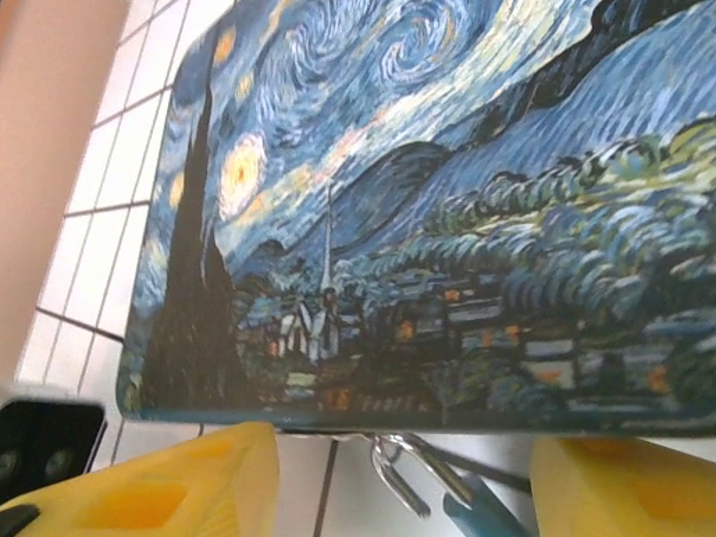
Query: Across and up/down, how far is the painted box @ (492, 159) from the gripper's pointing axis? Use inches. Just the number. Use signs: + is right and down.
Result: 0.5, -1.9
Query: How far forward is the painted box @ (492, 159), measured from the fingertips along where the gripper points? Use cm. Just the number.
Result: 1.1
